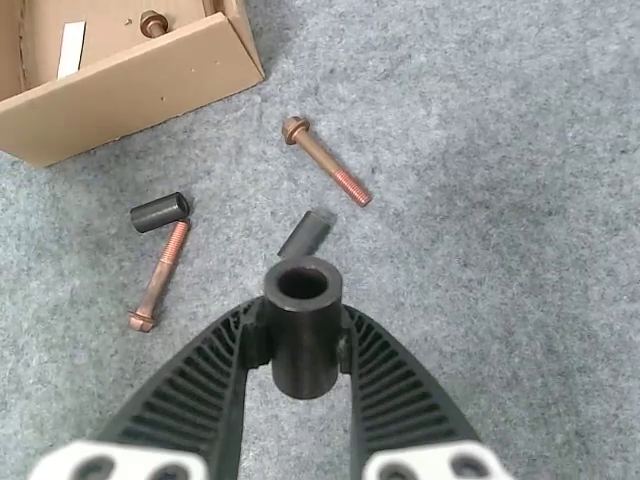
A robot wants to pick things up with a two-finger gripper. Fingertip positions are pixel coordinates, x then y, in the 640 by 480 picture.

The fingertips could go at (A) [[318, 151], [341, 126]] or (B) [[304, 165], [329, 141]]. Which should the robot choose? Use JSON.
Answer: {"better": "B", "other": "finger_hits_object"}

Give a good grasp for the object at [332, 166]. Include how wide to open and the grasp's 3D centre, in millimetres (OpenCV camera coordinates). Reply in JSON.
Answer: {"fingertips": [[311, 183], [345, 146]], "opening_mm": 33, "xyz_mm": [-1, -50, 295]}

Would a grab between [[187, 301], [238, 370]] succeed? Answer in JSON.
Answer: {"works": false, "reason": "misses"}

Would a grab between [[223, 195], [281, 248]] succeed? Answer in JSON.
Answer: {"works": false, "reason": "misses"}

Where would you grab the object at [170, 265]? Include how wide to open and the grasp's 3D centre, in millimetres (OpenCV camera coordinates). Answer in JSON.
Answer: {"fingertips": [[147, 266], [194, 254]], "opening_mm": 34, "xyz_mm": [-106, 13, 301]}

